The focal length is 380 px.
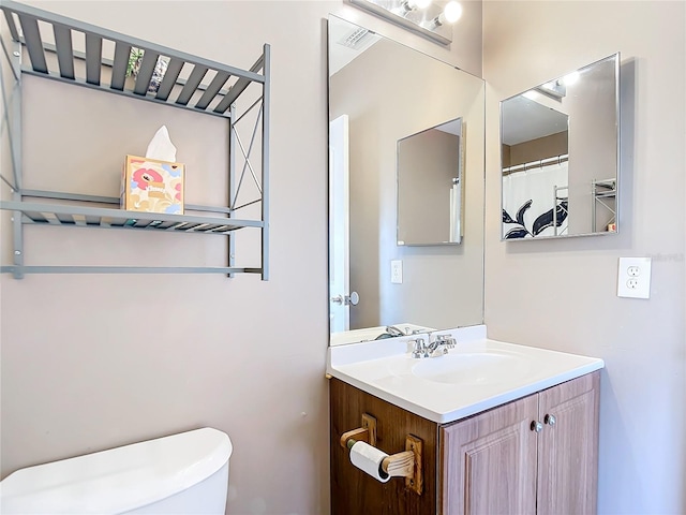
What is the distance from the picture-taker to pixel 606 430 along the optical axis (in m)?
1.25

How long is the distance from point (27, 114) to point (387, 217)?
1043 millimetres

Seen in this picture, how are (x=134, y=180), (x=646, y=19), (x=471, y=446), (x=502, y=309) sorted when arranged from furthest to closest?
(x=502, y=309) → (x=646, y=19) → (x=471, y=446) → (x=134, y=180)

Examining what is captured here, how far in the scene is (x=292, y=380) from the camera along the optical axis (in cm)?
115

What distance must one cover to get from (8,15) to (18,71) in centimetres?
14

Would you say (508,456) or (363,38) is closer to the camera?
(508,456)

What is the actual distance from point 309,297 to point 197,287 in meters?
0.34

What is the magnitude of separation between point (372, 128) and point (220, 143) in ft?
1.86

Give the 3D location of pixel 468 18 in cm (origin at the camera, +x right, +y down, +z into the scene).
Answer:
(53, -100, 159)

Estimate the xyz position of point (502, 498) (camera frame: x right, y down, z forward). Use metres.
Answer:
(0.41, 0.62, 0.98)

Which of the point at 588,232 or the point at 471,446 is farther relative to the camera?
the point at 588,232

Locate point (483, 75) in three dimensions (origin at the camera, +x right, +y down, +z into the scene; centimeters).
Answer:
(60, -78, 163)

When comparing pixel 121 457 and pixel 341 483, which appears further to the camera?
pixel 341 483

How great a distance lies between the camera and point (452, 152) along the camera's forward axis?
1583 millimetres

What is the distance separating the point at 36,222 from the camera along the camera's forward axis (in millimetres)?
812

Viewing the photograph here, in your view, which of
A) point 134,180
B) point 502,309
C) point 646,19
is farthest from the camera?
point 502,309

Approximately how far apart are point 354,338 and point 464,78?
115 cm

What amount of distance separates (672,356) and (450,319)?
0.68m

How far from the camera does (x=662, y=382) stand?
3.68 feet

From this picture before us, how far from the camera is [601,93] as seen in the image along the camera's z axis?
1224 millimetres

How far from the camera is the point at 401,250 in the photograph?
1.46 m

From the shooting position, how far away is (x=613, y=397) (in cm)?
123

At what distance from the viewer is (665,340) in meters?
1.12
